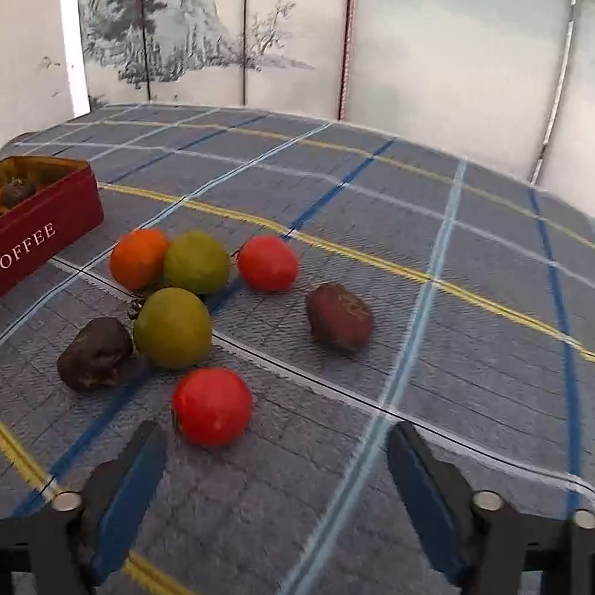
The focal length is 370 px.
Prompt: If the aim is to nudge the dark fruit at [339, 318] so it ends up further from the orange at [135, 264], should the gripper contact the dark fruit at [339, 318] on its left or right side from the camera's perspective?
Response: Left.

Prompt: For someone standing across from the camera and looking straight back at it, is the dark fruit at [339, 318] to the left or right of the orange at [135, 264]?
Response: Left.

